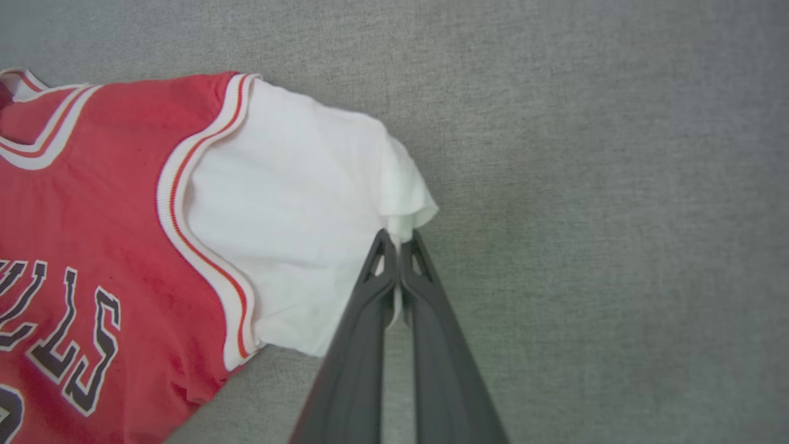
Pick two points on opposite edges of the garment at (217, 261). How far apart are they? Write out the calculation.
Real span ≈ 16.3 cm
Opposite edges: (217, 74), (217, 389)
Span in the image = 389 - 74 = 315 px
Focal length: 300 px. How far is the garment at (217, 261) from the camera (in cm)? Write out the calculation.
Distance from the camera = focal length × real span / span in the image = 300 × 16.3 / 315 = 15.5 cm
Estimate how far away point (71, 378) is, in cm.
16.3
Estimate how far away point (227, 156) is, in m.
0.14
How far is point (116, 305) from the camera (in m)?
0.17
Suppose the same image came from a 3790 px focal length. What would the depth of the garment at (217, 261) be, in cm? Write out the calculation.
Distance from the camera = focal length × real span / span in the image = 3790 × 16.3 / 315 = 196.1 cm
